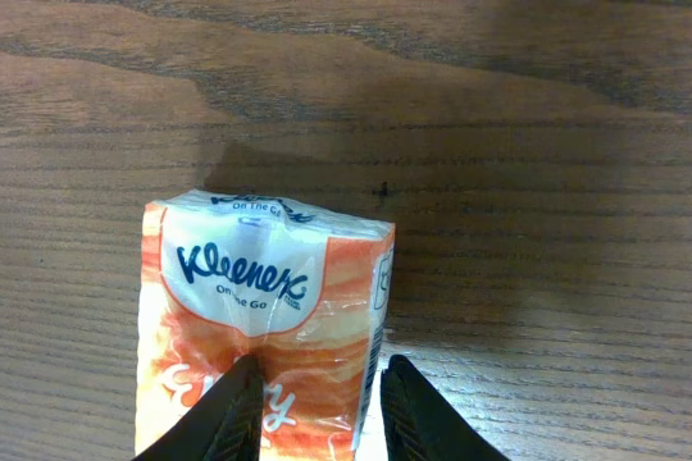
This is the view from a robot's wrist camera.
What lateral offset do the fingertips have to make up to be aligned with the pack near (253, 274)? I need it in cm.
1.2 cm left
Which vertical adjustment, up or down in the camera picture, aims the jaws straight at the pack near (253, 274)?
up
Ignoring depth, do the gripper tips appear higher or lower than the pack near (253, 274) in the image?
lower
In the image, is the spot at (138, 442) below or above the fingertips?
below
